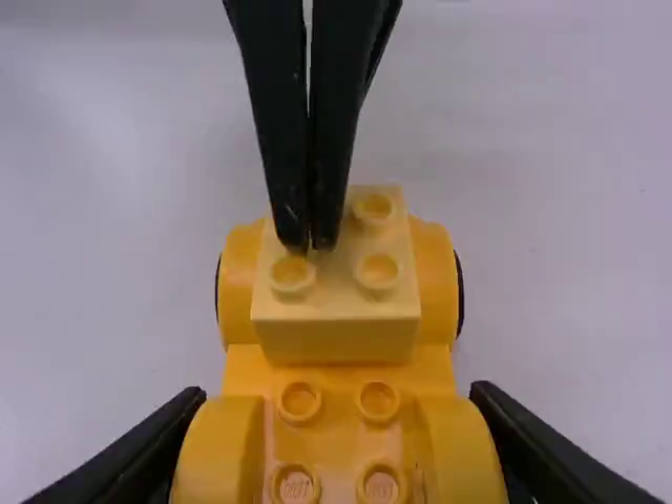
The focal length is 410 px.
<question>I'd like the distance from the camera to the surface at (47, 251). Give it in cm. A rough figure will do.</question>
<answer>14</answer>
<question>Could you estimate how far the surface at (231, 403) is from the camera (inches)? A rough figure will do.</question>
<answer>3</answer>
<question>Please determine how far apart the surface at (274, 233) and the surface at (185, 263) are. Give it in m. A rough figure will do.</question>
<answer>0.06</answer>
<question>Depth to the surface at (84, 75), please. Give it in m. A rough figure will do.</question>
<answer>0.22</answer>
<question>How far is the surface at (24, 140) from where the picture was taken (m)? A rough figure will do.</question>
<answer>0.18</answer>
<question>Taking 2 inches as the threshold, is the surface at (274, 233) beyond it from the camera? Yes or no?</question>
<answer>yes</answer>
